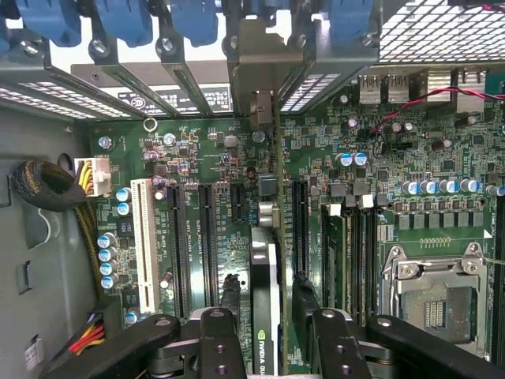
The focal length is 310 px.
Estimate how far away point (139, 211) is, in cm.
19.5
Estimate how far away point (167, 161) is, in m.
0.20
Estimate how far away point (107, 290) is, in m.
0.21
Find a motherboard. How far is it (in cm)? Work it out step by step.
Location: (387, 219)
Edge pixels: (102, 248), (495, 218)
Size in pixels = sqrt((495 - 102)**2 + (248 - 218)**2) = 394 px
True size ~ 26.9 cm
Distance from the camera = focal length * true size / size in pixels = 310 * 26.9 / 394 = 21.2 cm
